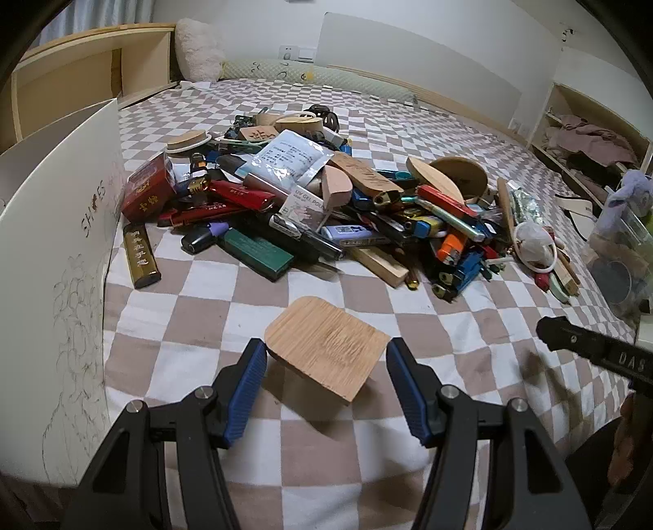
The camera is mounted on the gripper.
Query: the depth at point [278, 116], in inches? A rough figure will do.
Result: approximately 15in
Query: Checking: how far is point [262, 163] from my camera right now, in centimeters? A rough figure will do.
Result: approximately 22cm
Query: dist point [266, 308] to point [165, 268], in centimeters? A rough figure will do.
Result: approximately 9cm
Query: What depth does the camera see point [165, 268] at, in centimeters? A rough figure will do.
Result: approximately 17cm
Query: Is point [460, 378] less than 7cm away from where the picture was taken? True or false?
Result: false
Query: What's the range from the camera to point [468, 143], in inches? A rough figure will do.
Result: approximately 26in
